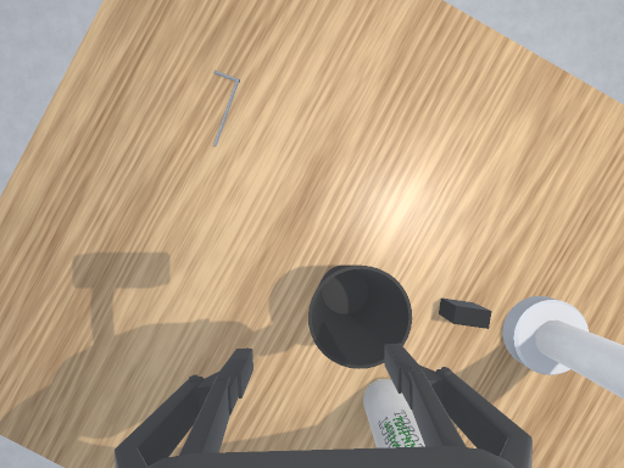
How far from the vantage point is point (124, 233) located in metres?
0.30

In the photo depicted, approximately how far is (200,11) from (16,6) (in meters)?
1.41

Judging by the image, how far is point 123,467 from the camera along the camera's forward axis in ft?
0.28

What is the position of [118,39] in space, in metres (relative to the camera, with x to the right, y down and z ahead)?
(-0.230, -0.231, 0.299)

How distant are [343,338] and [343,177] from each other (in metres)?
0.18

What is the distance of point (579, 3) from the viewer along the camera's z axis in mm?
1022

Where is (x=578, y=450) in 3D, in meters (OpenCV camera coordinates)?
(0.337, 0.274, 0.318)

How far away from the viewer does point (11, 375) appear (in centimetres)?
30.7

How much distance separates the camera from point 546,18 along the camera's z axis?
40.22 inches

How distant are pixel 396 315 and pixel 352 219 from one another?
12.1cm

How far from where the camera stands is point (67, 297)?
30.6cm

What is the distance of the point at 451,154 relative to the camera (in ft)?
1.01

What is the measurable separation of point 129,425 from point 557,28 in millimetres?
1779

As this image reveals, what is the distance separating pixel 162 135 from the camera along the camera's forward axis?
0.30m
